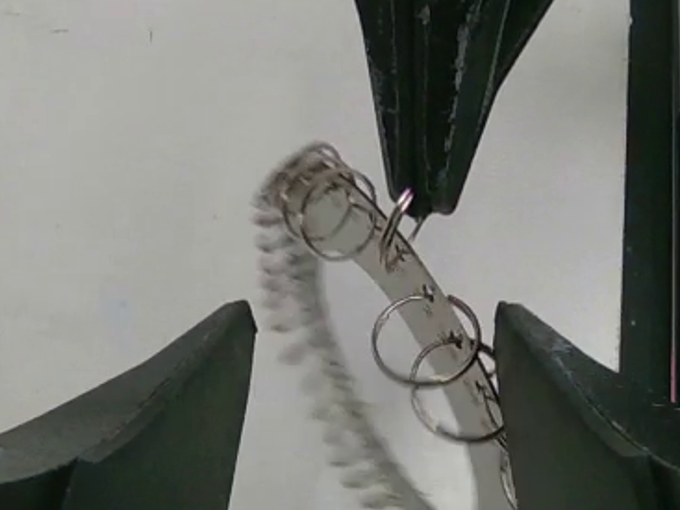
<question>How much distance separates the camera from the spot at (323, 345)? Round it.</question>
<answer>~0.43 m</answer>
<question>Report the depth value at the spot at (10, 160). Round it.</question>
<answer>~0.50 m</answer>
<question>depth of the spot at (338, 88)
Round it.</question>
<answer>~0.51 m</answer>
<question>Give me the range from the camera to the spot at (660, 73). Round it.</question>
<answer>~0.51 m</answer>
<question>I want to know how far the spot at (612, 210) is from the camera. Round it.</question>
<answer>~0.46 m</answer>
